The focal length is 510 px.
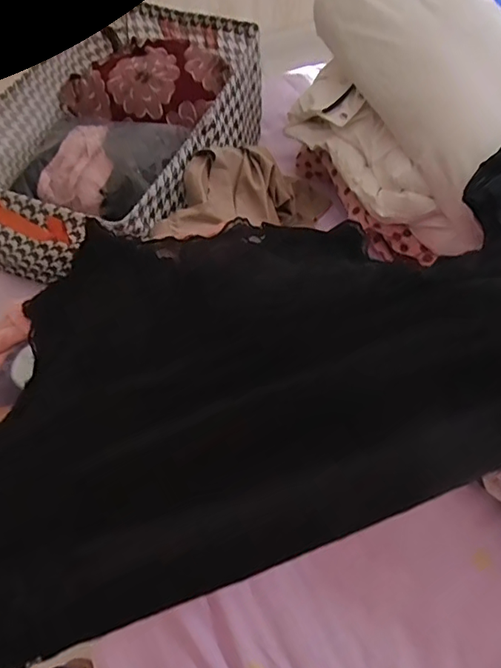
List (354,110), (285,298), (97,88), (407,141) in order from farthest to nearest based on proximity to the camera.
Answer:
(97,88), (354,110), (407,141), (285,298)

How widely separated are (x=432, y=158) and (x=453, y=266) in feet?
1.220

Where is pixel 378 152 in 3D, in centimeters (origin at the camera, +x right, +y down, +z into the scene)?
(17.8, -25.4, 71.1)

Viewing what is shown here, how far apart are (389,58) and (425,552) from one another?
0.624m

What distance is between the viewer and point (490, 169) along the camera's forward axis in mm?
570

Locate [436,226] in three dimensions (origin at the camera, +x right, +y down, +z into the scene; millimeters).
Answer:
(245, -142, 670)

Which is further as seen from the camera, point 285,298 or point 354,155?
point 354,155

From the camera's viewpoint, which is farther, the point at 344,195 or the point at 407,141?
the point at 344,195

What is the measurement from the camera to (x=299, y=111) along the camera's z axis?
2.628 ft

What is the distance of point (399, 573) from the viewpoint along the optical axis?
536 millimetres

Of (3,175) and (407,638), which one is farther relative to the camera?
(3,175)

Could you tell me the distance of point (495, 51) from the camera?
0.681m

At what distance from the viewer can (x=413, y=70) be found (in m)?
0.677

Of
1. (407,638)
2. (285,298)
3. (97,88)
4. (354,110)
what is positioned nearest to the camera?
(285,298)

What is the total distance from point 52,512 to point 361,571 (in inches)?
16.26

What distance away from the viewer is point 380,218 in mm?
708

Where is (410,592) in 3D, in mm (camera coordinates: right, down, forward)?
(165, 267, 527)

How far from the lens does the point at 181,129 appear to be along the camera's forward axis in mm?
794

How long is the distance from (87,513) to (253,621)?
373 millimetres

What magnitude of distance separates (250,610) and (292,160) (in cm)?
71.2

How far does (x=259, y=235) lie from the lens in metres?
0.552

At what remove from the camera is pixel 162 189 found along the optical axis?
2.072 feet

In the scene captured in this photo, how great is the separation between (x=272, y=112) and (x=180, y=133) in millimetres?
255
